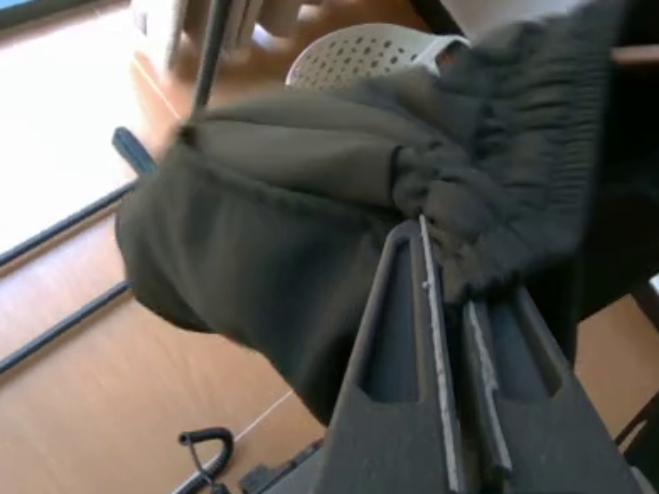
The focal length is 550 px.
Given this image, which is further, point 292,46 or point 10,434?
point 292,46

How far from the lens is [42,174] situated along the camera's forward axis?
1143 millimetres

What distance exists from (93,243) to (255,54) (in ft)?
2.02

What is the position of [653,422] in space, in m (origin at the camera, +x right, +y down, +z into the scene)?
(0.313, 0.170, 0.488)

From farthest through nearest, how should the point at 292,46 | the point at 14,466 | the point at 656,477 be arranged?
1. the point at 292,46
2. the point at 14,466
3. the point at 656,477

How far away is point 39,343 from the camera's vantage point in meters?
1.04

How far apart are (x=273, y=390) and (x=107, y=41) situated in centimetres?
84.5

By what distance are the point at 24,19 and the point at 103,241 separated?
0.51 metres

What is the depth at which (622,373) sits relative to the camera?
1.40 metres

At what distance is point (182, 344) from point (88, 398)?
18.6 cm

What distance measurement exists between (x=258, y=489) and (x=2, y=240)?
25.68 inches

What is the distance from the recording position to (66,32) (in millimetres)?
1256

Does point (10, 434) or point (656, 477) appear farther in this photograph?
point (10, 434)

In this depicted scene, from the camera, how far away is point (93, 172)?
117.6cm

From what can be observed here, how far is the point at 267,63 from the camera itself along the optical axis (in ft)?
4.66

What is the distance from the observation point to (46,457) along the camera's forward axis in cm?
99.8

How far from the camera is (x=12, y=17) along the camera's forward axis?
1.21 metres

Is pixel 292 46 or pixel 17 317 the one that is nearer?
pixel 17 317

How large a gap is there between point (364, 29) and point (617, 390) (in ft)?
3.65

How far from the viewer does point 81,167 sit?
117.1cm

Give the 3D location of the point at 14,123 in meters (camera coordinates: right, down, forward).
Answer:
(-0.609, -0.240, 1.158)

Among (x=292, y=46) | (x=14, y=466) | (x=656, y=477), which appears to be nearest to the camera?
(x=656, y=477)

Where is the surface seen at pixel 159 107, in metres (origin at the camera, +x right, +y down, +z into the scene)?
(-0.367, -0.308, 1.269)
